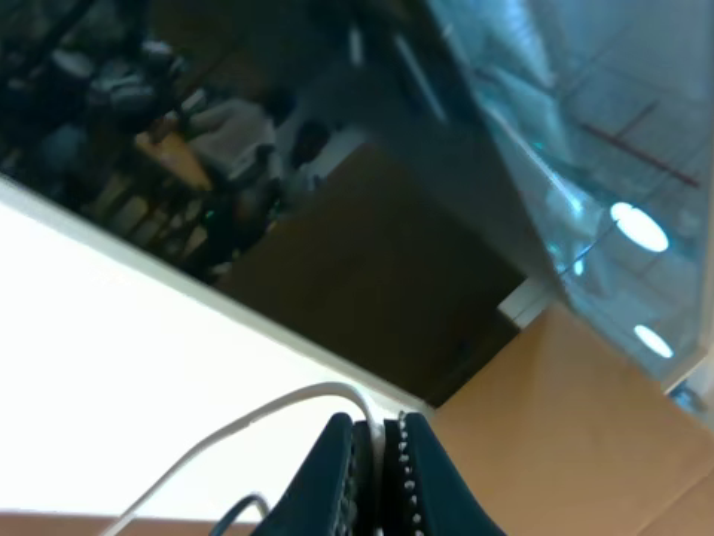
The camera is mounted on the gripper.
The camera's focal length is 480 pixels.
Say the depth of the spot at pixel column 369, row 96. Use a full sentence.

The distance from the camera to the spot at pixel column 369, row 96 is 60.2 centimeters.

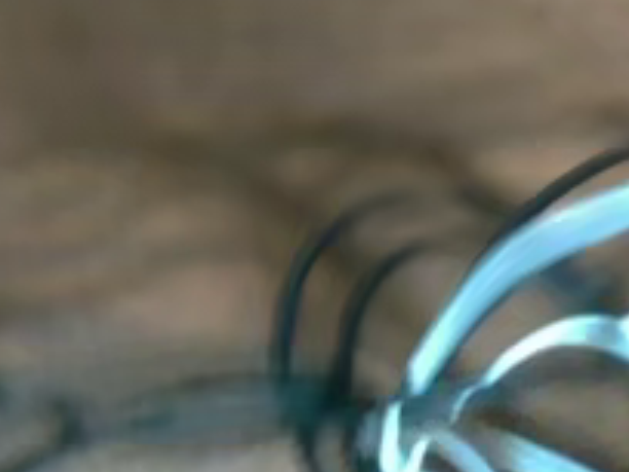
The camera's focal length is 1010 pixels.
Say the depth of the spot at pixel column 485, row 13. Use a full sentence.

The distance from the camera to the spot at pixel column 485, row 13 is 30.7 centimeters.

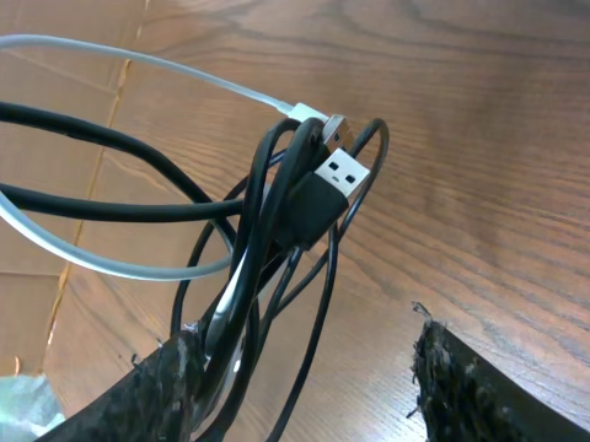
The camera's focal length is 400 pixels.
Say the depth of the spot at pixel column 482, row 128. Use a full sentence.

The distance from the camera to the spot at pixel column 482, row 128 is 28.6 centimeters.

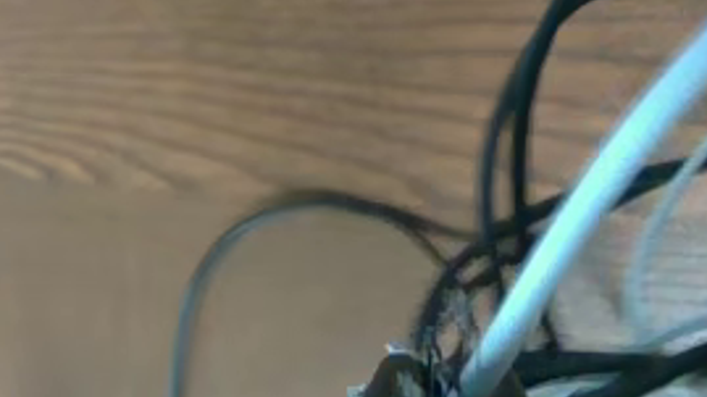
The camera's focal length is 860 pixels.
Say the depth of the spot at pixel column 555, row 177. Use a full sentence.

The distance from the camera to the spot at pixel column 555, row 177 is 31.0 centimeters.

